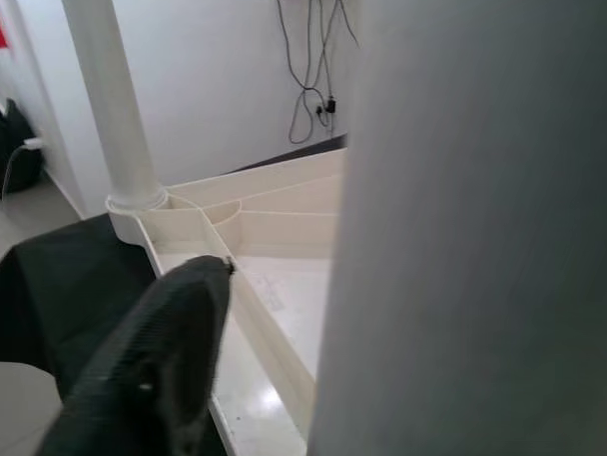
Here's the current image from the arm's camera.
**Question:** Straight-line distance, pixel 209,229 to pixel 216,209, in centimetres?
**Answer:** approximately 3.4 centimetres

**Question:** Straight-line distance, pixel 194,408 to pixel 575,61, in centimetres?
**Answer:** approximately 9.1 centimetres

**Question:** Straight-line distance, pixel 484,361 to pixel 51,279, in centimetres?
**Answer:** approximately 33.5 centimetres

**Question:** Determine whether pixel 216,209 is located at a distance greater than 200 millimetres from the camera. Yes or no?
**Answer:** yes

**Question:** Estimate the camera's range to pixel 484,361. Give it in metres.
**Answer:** approximately 0.061 metres

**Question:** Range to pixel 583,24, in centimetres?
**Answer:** approximately 6.5 centimetres

